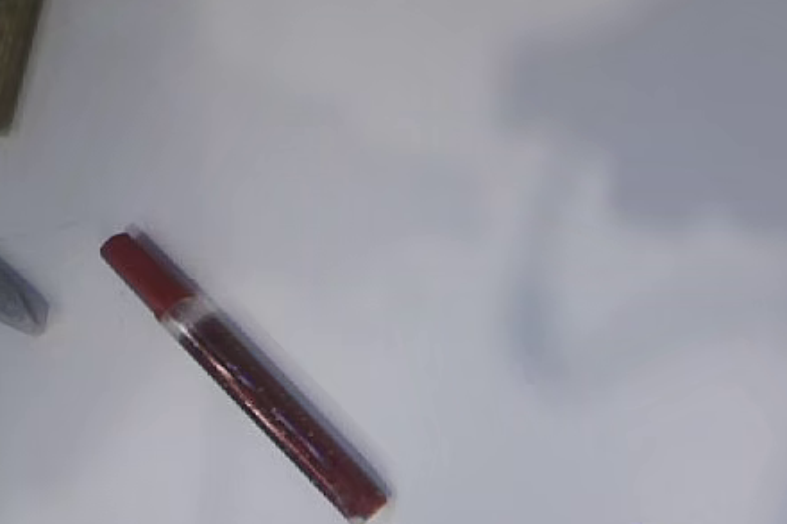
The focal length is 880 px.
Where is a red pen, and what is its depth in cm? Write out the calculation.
Pixel: (201, 328)
Edges: (114, 237), (375, 512)
Span in pixels = √((375 − 114)² + (512 − 237)²) = 379 px
True span ≈ 13.0 cm
Distance from the camera = focal length × true span / span in pixels = 880 × 13.0 / 379 = 30.2 cm
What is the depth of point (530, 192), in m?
0.27
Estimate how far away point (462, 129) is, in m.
0.27
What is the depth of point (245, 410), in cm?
29.9
